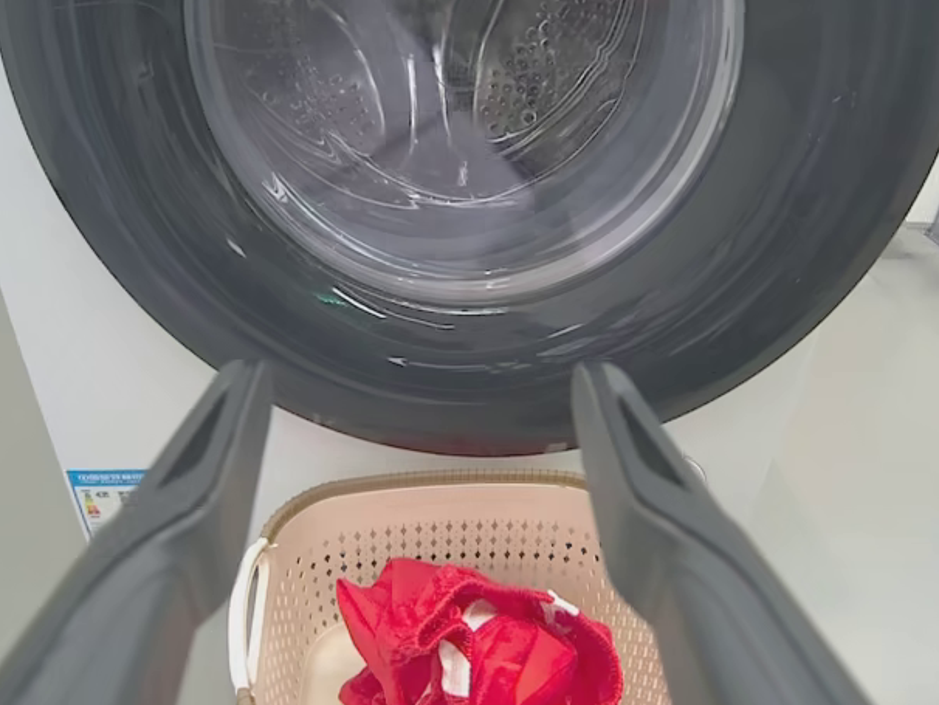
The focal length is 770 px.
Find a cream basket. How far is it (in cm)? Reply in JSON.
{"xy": [501, 522], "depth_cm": 57.8}
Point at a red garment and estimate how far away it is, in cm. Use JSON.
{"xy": [487, 680], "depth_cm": 43.3}
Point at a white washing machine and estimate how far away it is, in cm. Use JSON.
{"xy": [445, 19], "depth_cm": 45.7}
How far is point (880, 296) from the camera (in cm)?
108.5
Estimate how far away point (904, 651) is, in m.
0.600
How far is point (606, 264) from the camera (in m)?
0.453
